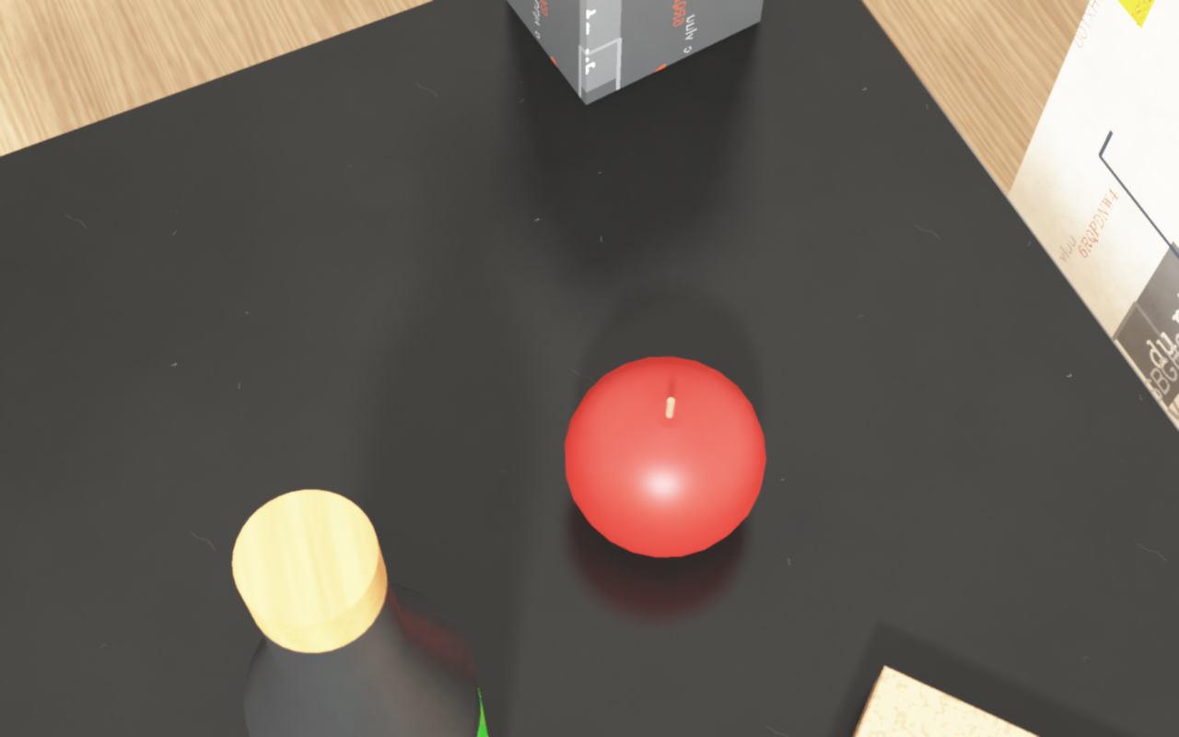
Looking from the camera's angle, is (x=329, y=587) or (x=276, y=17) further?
(x=276, y=17)

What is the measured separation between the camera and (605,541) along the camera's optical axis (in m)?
0.574

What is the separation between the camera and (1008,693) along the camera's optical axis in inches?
21.57

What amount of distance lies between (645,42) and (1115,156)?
0.498 metres

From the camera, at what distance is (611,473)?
52.6 cm

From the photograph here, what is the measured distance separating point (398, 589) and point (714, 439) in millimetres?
159

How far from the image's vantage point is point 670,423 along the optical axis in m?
0.524

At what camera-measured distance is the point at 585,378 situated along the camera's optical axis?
606 mm

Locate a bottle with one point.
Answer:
(344, 632)

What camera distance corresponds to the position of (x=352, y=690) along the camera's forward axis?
1.171ft

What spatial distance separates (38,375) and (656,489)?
0.828ft

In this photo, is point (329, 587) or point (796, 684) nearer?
point (329, 587)

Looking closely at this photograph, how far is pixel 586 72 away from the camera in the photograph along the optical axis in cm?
64.9

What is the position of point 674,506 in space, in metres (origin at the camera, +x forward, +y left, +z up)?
(0.523, -0.028, -0.046)

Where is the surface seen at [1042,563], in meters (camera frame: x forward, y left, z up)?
(0.571, -0.165, -0.071)

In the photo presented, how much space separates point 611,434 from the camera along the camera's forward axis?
0.528 meters

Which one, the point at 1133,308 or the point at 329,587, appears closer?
the point at 329,587

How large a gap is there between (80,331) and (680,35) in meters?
0.275
